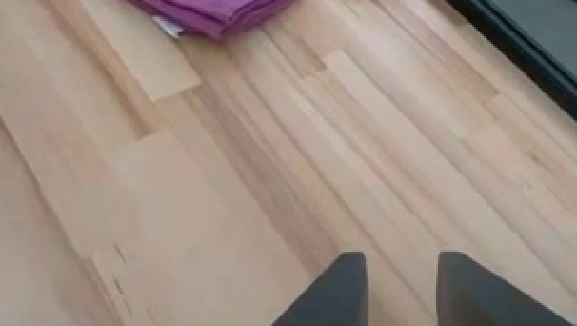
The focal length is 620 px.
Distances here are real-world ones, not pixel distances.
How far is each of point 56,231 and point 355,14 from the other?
0.307 m

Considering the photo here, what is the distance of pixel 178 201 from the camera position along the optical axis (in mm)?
414

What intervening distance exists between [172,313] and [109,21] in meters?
0.250

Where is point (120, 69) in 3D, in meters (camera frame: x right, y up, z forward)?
(-0.123, 0.069, 0.474)

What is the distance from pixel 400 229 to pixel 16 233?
243mm

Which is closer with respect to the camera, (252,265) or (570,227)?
(252,265)

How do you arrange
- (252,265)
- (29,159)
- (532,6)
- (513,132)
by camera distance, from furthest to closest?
(532,6) > (513,132) > (29,159) > (252,265)

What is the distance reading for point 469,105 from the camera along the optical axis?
0.499 meters

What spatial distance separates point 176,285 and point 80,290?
53 millimetres

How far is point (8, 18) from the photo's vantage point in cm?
49.1

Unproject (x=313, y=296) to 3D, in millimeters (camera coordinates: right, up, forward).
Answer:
(4, -19, 87)

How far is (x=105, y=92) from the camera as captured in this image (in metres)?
0.460

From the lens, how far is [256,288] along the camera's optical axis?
38.4 centimetres

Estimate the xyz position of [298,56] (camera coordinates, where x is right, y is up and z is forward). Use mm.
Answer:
(9, 87, 506)

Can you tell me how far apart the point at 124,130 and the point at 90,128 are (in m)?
0.023

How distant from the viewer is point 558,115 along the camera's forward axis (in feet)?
1.658

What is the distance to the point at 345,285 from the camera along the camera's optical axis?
0.294ft

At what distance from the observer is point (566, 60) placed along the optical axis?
6.061 ft

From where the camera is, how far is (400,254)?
1.344 ft

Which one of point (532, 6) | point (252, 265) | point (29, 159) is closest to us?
point (252, 265)

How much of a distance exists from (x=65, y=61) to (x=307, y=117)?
18.2 centimetres

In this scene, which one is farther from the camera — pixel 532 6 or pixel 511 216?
pixel 532 6
